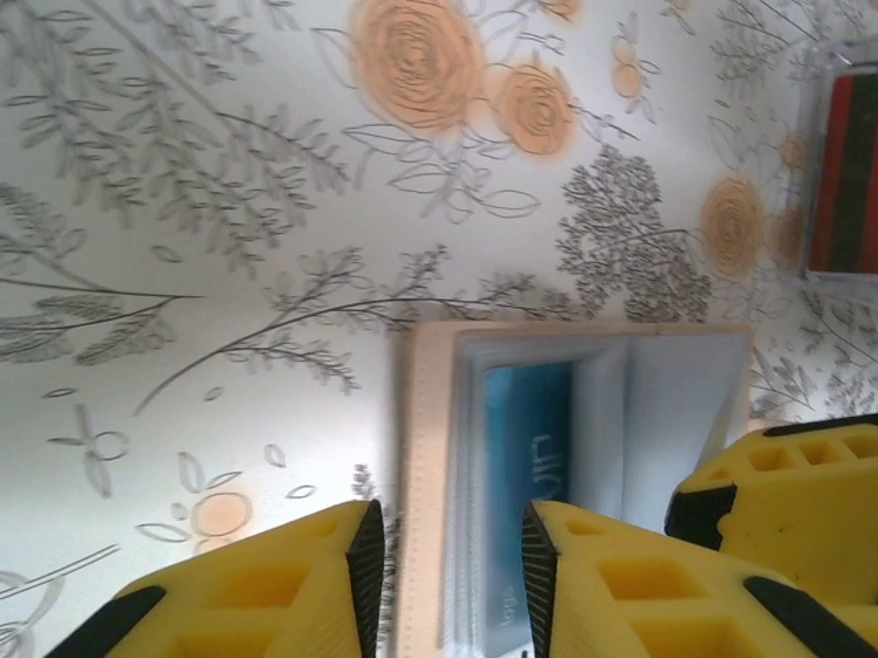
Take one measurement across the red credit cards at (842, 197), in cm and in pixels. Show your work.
Real size ~ 8.5 cm
Opposite edges: (842, 76), (842, 272)
Size in pixels = 272 - 76 = 196 px
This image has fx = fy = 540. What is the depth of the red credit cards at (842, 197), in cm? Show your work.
Distance = focal length * real size / size in pixels = 540 * 8.5 / 196 = 23.4 cm
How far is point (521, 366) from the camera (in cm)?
16.2
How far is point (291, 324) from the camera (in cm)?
13.4
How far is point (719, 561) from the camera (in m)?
0.07
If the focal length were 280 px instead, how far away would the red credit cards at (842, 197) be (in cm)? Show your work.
Distance = focal length * real size / size in pixels = 280 * 8.5 / 196 = 12.1 cm
